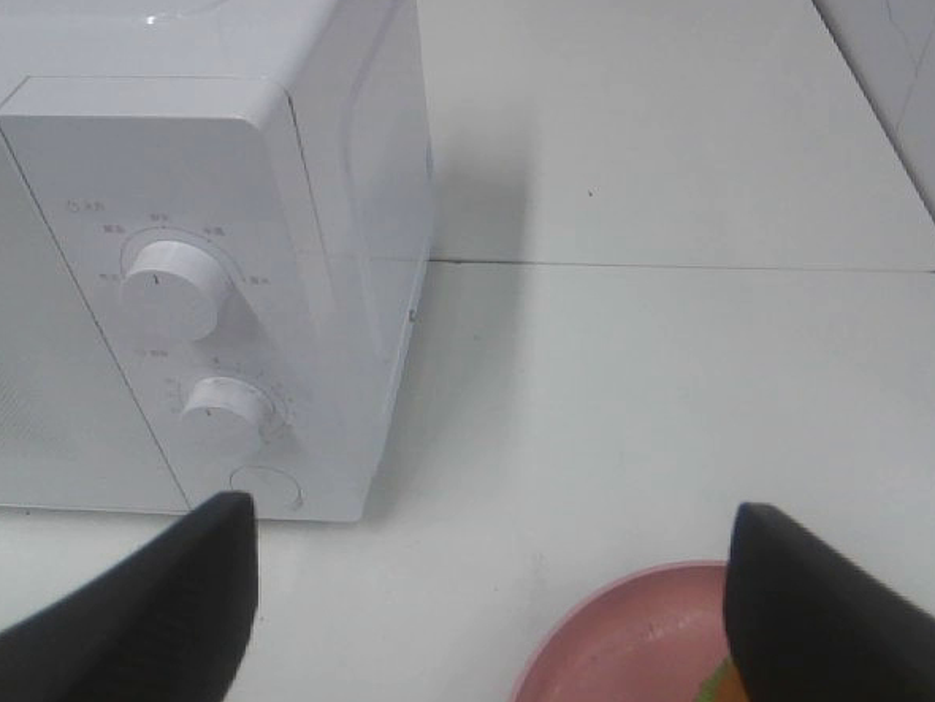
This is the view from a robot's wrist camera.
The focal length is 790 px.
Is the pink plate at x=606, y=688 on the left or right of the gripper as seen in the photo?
Right
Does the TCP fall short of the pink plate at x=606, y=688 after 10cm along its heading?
Yes
